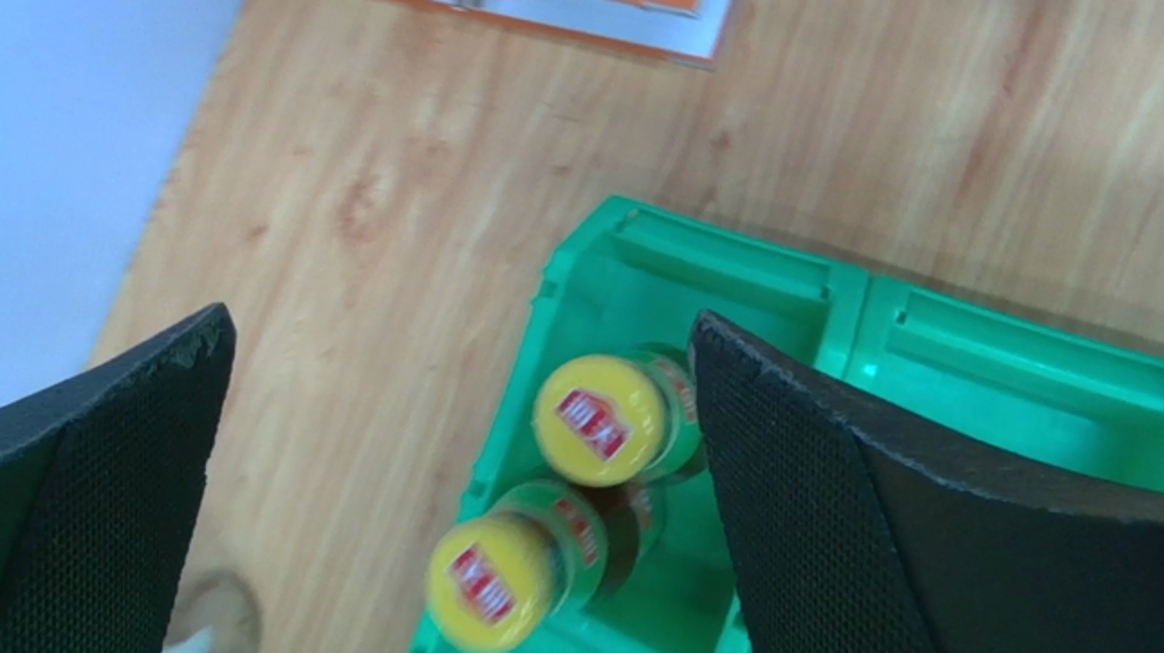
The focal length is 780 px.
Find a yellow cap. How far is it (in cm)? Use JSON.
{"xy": [600, 408], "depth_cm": 20.3}
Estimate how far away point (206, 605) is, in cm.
44.6
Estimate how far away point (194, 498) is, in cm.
12.7
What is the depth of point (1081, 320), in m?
0.328
